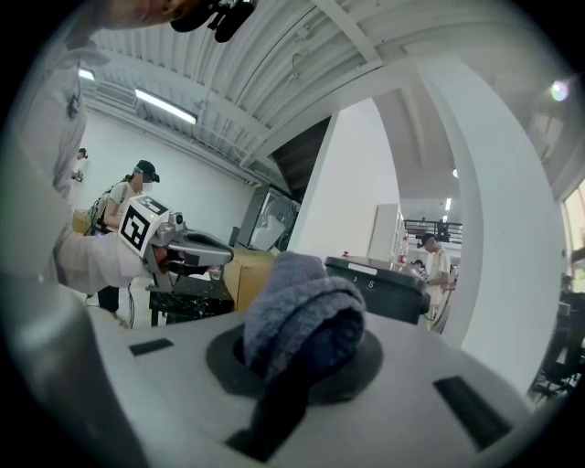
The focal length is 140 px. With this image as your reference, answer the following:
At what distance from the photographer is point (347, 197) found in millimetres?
1154

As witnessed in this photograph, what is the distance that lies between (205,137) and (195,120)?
3.461 feet

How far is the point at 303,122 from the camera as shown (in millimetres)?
1293

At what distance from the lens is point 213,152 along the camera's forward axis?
236.8 cm

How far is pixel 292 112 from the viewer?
1214 mm

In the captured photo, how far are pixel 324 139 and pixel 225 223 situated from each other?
8.783 ft

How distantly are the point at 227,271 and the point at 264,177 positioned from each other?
237.2 centimetres

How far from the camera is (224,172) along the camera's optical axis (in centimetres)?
275.6

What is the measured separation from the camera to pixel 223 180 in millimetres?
2773

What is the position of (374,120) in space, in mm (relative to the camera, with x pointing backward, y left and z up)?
(-1575, -1185, 1717)

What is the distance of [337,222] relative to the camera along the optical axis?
42.62 inches

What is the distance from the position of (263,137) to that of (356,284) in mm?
2089

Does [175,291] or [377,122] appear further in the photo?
[377,122]

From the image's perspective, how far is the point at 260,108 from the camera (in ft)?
4.73

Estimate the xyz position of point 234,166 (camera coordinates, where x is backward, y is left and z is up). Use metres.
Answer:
(-2.547, 1.273, 1.371)

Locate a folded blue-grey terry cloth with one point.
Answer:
(302, 316)

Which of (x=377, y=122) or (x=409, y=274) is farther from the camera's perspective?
(x=377, y=122)

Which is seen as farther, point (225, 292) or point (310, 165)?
point (310, 165)
